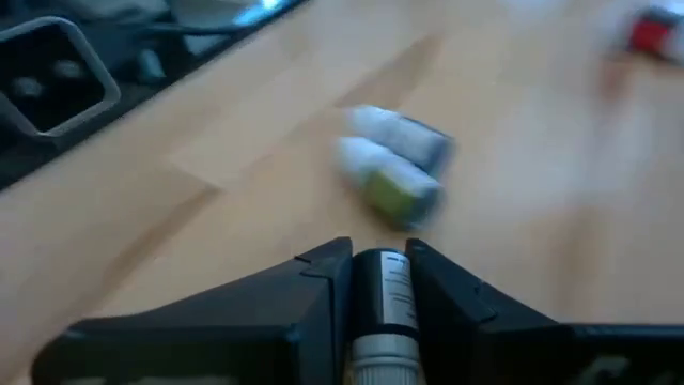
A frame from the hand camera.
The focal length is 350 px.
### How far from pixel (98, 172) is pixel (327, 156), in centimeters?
10.8 cm

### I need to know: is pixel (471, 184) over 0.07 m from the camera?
yep

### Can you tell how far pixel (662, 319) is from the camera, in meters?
0.096 m

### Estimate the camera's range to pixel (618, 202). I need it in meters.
0.125 m

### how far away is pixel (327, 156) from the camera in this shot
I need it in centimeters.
15.4 cm

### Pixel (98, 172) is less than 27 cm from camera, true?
yep

